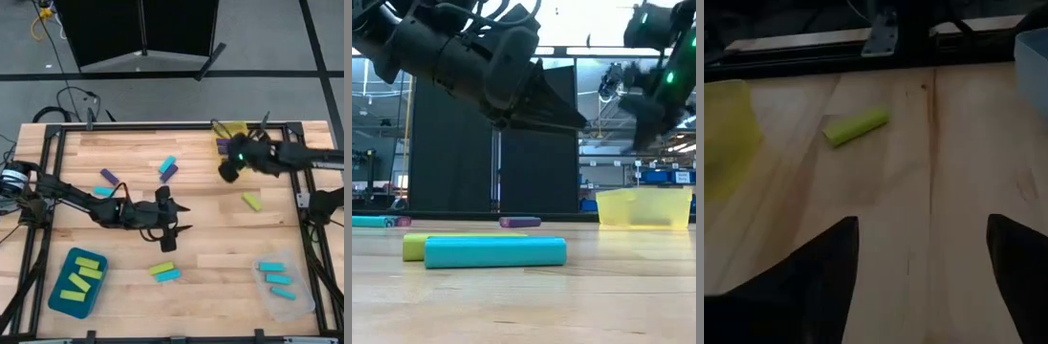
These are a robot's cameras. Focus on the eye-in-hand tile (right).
The yellow bin at (713, 163) within 0.13 m of the fingers' ends?
no

